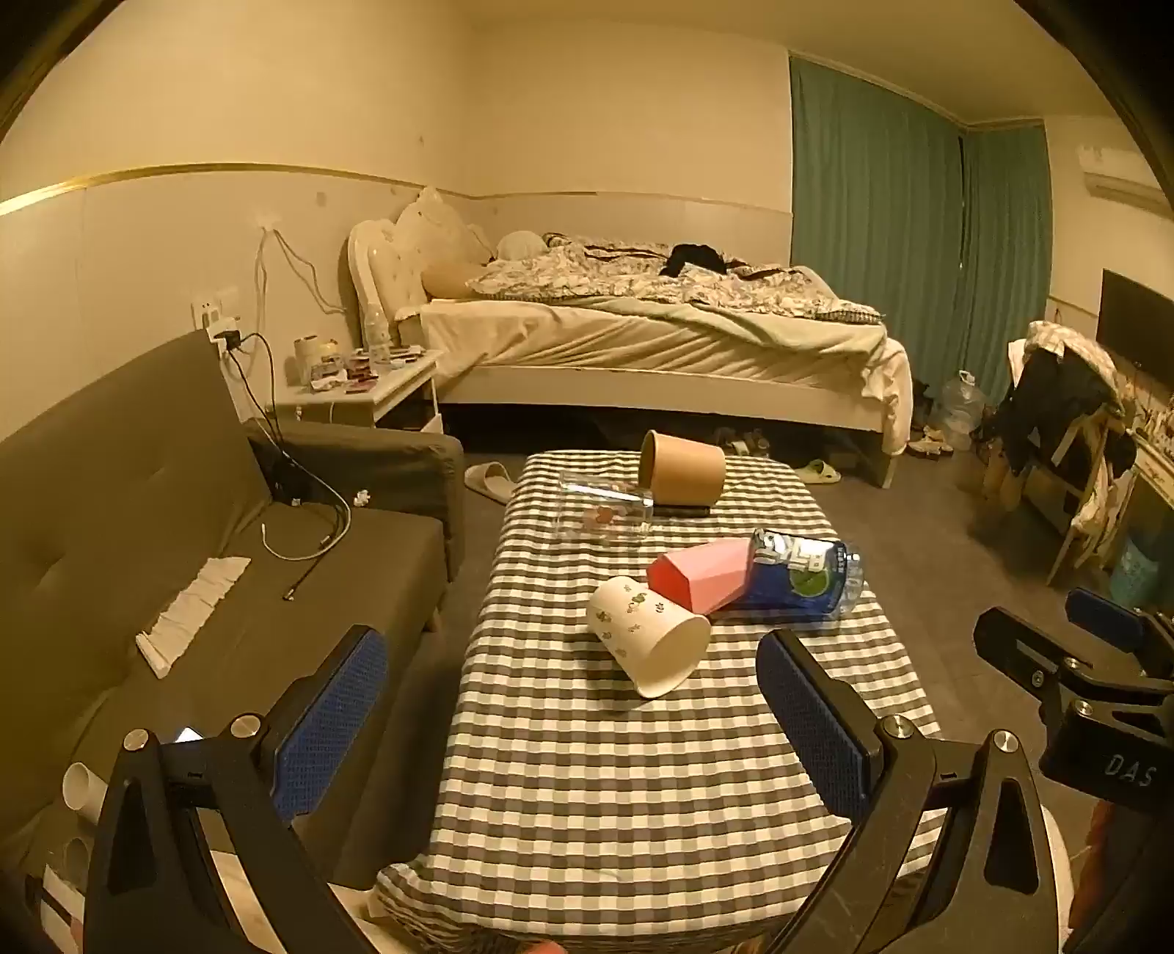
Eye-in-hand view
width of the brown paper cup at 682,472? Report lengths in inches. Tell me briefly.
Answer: Approximately 4.0 in.
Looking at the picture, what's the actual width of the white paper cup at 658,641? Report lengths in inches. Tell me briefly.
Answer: Probably around 2.3 in.
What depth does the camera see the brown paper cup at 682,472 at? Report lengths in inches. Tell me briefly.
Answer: 19.3 in or so.
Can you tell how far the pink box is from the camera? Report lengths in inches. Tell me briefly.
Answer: The depth is 13.8 in.
